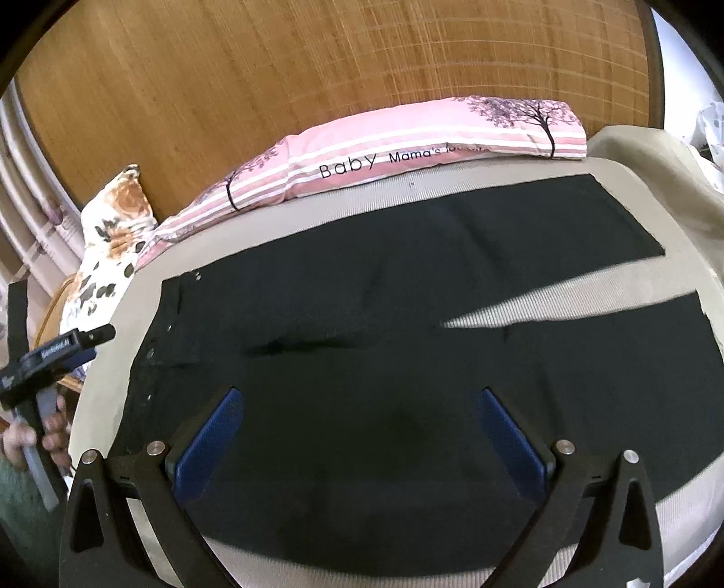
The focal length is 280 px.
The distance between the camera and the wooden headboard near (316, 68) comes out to 40.1 cm.
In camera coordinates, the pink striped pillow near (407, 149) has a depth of 37.5 cm.
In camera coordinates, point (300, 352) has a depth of 26.2 cm.
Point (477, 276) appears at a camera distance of 26.3 cm.
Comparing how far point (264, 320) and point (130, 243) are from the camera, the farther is point (130, 243).
